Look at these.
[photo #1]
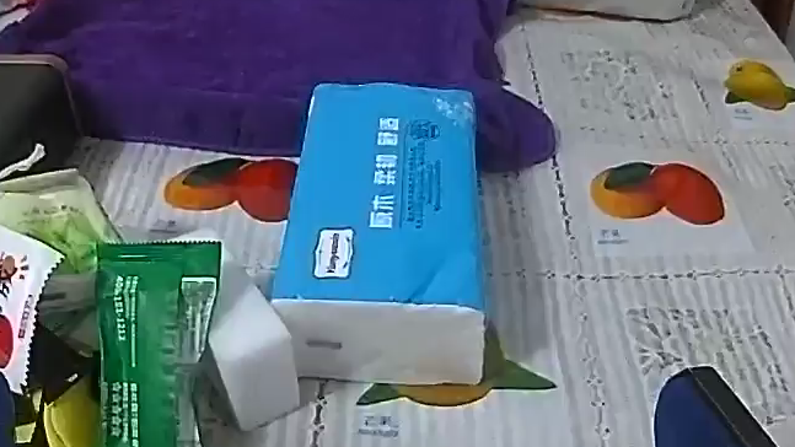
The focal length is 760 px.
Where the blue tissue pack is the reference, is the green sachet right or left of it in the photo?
left
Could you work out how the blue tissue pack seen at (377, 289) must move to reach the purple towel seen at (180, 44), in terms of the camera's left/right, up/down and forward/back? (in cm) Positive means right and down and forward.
(-13.4, -13.6, +25.7)
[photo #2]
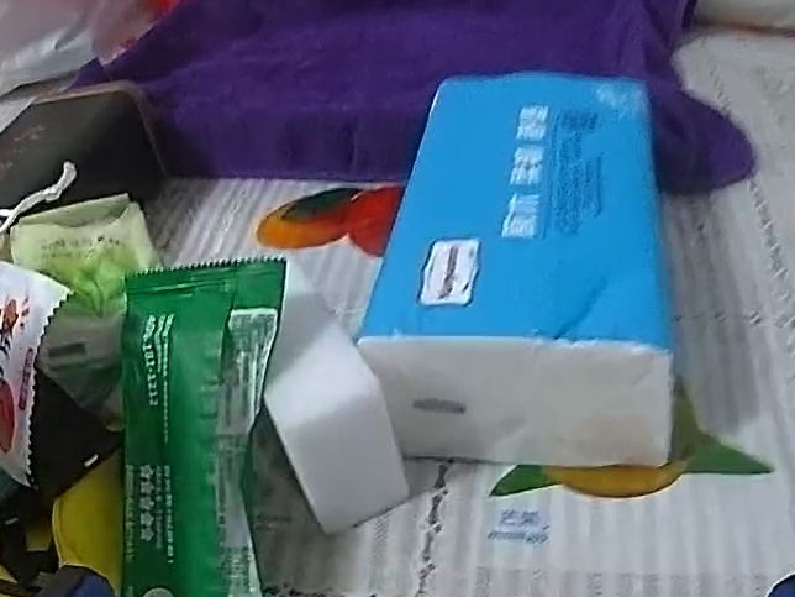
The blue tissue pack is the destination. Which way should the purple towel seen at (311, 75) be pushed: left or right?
right
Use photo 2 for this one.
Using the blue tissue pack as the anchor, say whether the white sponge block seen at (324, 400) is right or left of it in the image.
left
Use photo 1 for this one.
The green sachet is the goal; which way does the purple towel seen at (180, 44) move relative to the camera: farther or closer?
closer
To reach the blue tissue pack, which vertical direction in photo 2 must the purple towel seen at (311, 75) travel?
down
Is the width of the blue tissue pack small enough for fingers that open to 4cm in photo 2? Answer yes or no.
No.
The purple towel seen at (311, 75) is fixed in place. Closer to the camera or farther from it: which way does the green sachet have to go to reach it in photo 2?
farther
